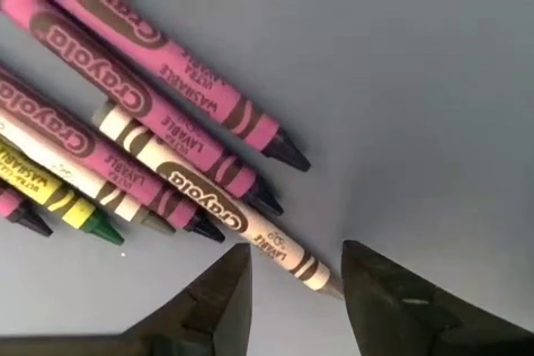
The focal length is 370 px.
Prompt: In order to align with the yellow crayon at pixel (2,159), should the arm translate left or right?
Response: Left!

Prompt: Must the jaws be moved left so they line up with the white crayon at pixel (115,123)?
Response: Yes.

